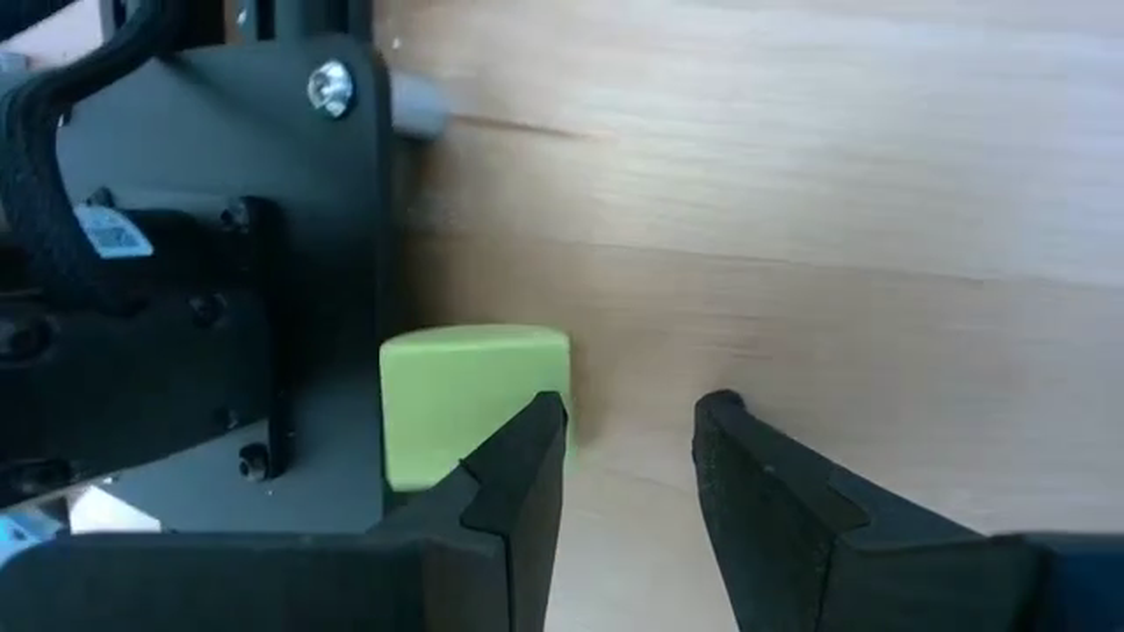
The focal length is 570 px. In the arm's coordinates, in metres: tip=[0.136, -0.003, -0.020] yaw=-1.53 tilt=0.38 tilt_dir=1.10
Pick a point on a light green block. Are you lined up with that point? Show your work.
Light green block: at (469, 408)
Spot straight below the gripper: (618, 420)
Gap right in the image ~ -0.024 m
Gap up in the image ~ 0.004 m
Image right, in the arm's axes = (cos(yaw), sin(yaw)) = (cos(-1.53), sin(-1.53)) = (0.041, -0.999)
Image up, in the arm's axes = (-sin(yaw), cos(yaw)) = (0.999, 0.041)
Move = gap right * image right + gap up * image up = -0.024 * (0.041, -0.999) + 0.004 * (0.999, 0.041) = (0.003, 0.024) m
New position = tip + move = (0.136, -0.003) + (0.003, 0.024) = (0.139, 0.021) m
Distance to move = sqrt(0.003**2 + 0.024**2) = 0.024 m
Lined up (within 0.02 m)? 0.024 >= 0.02, so no
